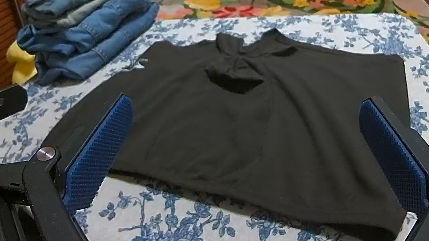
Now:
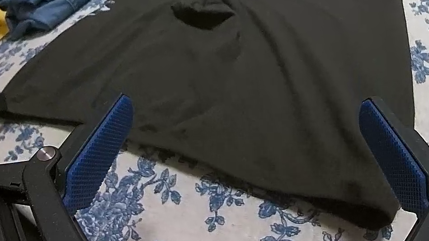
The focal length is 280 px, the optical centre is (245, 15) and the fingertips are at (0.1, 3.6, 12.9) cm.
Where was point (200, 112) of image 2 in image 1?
[244, 165]
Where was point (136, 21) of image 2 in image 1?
[172, 81]
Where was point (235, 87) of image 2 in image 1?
[270, 143]
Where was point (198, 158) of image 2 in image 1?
[244, 198]
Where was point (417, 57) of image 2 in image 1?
[415, 115]
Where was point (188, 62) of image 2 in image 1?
[227, 122]
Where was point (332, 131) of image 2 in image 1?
[349, 176]
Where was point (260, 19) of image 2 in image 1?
[285, 84]
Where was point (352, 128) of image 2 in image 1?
[365, 175]
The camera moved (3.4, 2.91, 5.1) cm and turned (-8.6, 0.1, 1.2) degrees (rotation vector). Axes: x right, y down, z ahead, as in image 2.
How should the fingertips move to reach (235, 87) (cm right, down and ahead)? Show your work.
Same point in image 1: (270, 143)
Lens distortion: too large to triangulate
Estimated depth ≈ 20.7 cm
Right of the camera = (x - centre x) * depth / focal length = (235 - 245) * 20.7 / 280 = -0.7 cm
Down from the camera = (y - centre y) * depth / focal length = (87 - 15) * 20.7 / 280 = 5.3 cm
From the fingertips = (right, down, depth) - fingertips = (-0.7, 5.3, 20.7) - (0.1, 3.6, 12.9) = (-0.8, 1.7, 7.8) cm
Between the fingers? no
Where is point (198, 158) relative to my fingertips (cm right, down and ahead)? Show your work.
Same point in image 1: (244, 198)
Lens distortion: too large to triangulate
Estimated depth ≈ 15.3 cm
Right of the camera ≈ -2.9 cm
Down from the camera ≈ 8.7 cm
From the fingertips = (right, down, depth) - fingertips = (-2.9, 8.7, 15.3) - (0.1, 3.6, 12.9) = (-3.0, 5.1, 2.4) cm
Between the fingers? no
